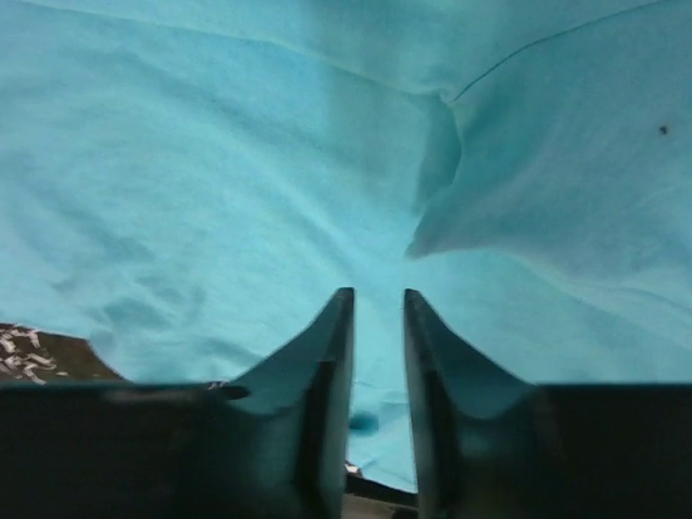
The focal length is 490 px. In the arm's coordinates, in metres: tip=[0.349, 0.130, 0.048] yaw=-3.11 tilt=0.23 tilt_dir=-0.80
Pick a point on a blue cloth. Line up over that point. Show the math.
Blue cloth: pixel (226, 115)
Spot straight below the gripper: (396, 215)
Gap right in the picture ~ -0.058 m
Gap up in the picture ~ 0.036 m
Picture right, in the arm's axes = (cos(yaw), sin(yaw)) = (cos(-3.11), sin(-3.11)) = (-1.000, -0.032)
Picture up, in the arm's axes = (-sin(yaw), cos(yaw)) = (0.032, -1.000)
Move = gap right * picture right + gap up * picture up = -0.058 * (-1.000, -0.032) + 0.036 * (0.032, -1.000) = (0.059, -0.034) m
Goal = tip + move = (0.349, 0.130) + (0.059, -0.034) = (0.408, 0.096) m
Distance to move = sqrt(0.059**2 + (-0.034)**2) = 0.068 m
Lined up already (within 0.02 m)? 0.068 >= 0.02, so no
